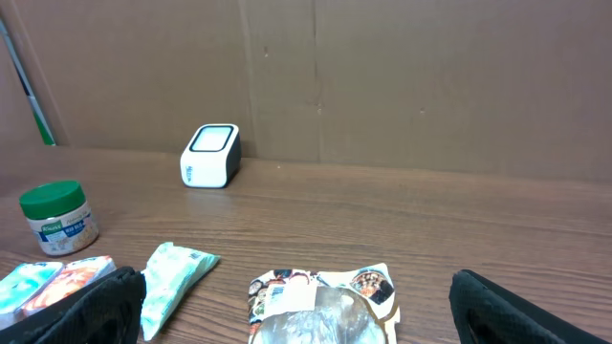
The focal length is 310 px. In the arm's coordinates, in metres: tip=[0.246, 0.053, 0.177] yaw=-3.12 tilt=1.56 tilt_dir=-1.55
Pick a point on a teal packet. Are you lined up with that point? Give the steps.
Teal packet: at (177, 264)
Going straight down, the gripper lands: below the image
Gap right in the image: about -0.151 m
Gap up in the image: about 0.199 m
Image right, in the arm's axes = (cos(yaw), sin(yaw)) = (cos(-3.12), sin(-3.12)) = (-1.000, -0.022)
Image up, in the arm's axes = (-sin(yaw), cos(yaw)) = (0.022, -1.000)
Move = gap right * image right + gap up * image up = -0.151 * (-1.000, -0.022) + 0.199 * (0.022, -1.000) = (0.155, -0.196) m
New position = tip + move = (0.246, 0.053) + (0.155, -0.196) = (0.401, -0.143) m
Length of the move = sqrt(0.155^2 + (-0.196)^2) = 0.250 m
Lined up (within 0.02 m)? 0.250 >= 0.02, so no
